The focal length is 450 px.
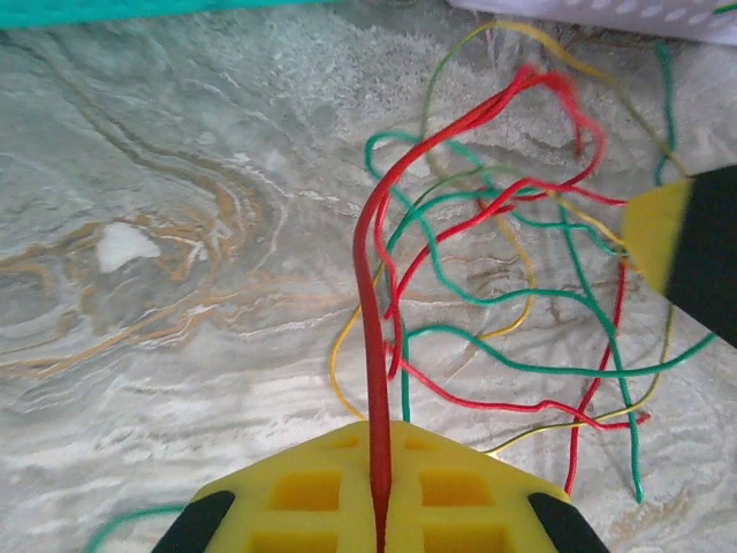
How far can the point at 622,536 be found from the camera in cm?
21.9

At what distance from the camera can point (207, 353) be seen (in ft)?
0.58

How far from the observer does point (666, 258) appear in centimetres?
13.2

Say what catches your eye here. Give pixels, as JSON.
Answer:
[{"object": "red cable", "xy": [371, 346]}]

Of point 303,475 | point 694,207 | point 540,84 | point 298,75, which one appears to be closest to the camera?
point 303,475

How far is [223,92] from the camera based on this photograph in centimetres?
18.7

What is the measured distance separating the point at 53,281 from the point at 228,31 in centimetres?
12.2

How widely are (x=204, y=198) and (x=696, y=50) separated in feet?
0.93

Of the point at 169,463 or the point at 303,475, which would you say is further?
the point at 169,463

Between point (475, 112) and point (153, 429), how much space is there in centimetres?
19.4

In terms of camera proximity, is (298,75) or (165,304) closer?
(165,304)

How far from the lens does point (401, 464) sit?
72mm

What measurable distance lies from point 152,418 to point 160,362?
0.02m

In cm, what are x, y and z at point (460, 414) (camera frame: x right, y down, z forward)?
(3.9, 6.1, 20.2)

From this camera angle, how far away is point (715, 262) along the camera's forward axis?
4.75 inches

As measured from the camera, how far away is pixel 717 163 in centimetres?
25.5

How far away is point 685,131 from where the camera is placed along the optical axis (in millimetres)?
251

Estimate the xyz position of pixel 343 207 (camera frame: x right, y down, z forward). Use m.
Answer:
(-0.013, -0.030, 0.197)
